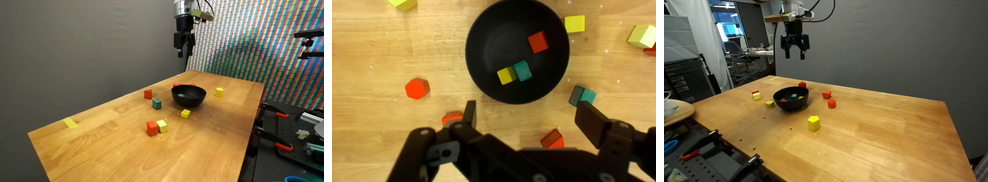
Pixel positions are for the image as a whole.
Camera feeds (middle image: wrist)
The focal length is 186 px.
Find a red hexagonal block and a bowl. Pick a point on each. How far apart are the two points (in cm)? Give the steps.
Red hexagonal block: pixel (416, 88), depth ≈ 35.0 cm
Bowl: pixel (498, 33), depth ≈ 35.3 cm
Difference across the image ≈ 18.8 cm
Depth difference = 35.3 − 35.0 = 0.3 cm
Total distance = √(difference across the image² + depth difference²) = √(18.8² + 0.3²) = 18.8 cm
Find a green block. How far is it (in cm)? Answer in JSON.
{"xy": [522, 71], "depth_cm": 34.2}
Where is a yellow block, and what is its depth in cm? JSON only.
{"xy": [506, 76], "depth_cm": 36.4}
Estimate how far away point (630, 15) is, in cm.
35.9
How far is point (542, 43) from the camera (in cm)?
34.1
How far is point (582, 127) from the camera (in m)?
0.150
